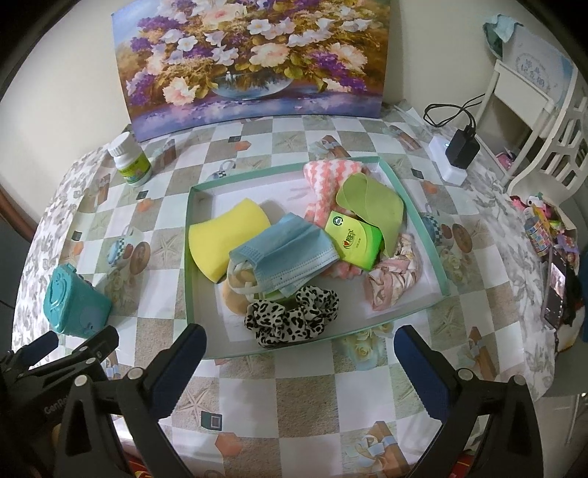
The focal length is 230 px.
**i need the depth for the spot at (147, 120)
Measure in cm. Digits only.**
37.8

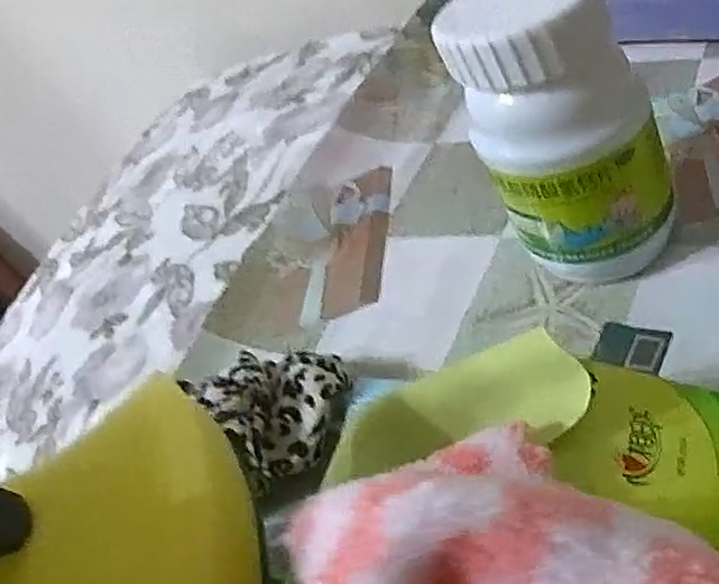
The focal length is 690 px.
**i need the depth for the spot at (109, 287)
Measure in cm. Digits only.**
45.0

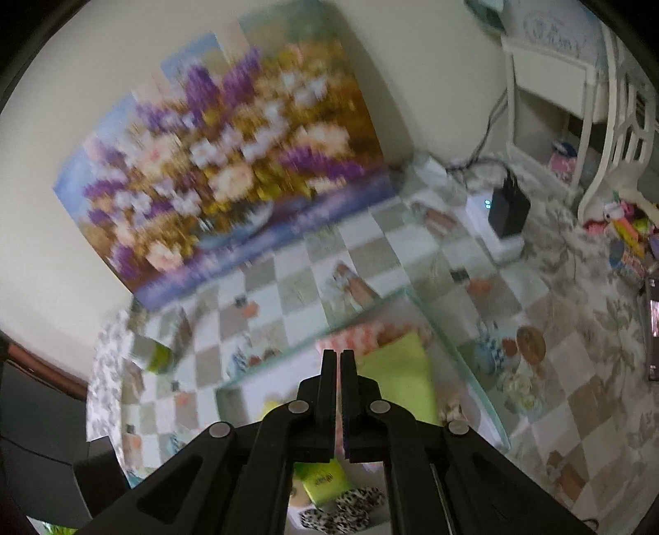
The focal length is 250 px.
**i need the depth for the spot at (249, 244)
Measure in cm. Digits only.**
44.4

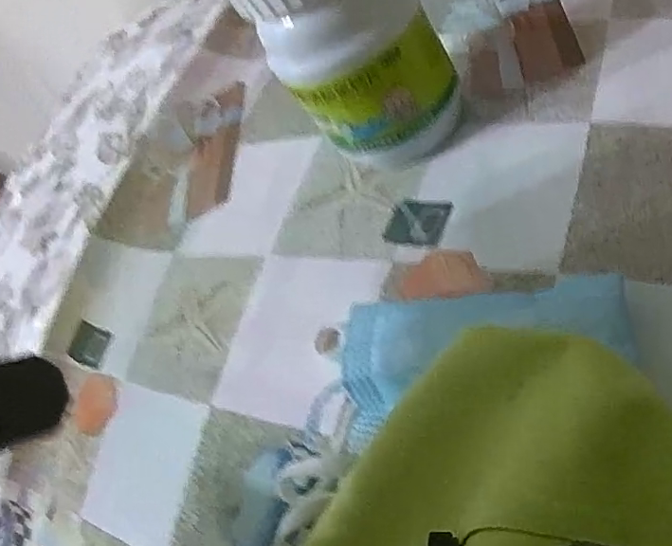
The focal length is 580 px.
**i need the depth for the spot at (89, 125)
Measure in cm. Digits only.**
47.8

